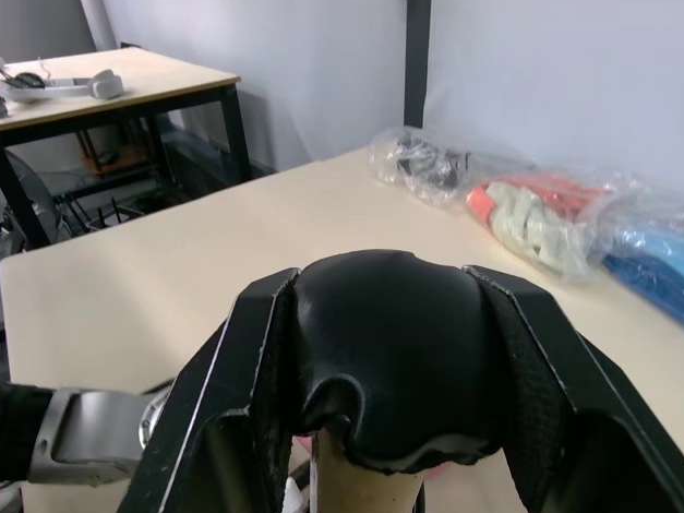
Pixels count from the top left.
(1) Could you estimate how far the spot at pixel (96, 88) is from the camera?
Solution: It's about 126.1cm away.
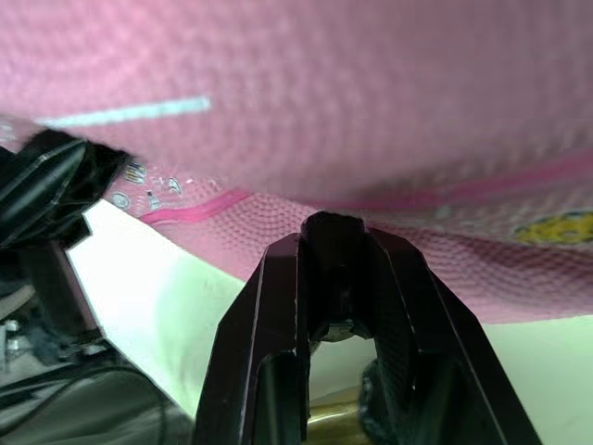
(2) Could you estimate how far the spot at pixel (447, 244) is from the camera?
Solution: It's about 10.2cm away.
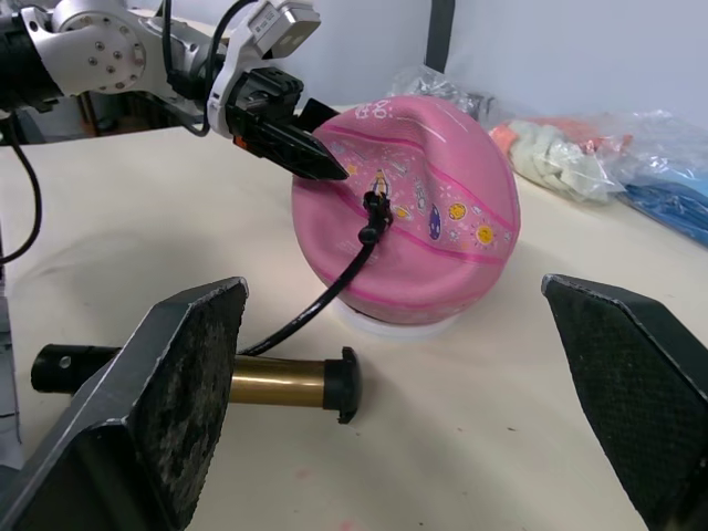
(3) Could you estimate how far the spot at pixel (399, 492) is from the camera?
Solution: It's about 24.2cm away.
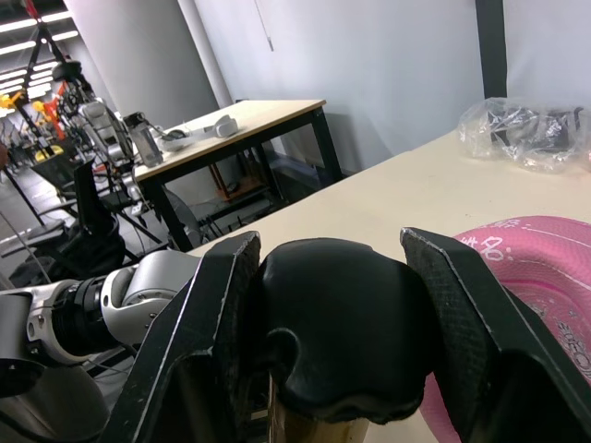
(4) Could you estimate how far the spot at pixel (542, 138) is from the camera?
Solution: It's about 56.4cm away.
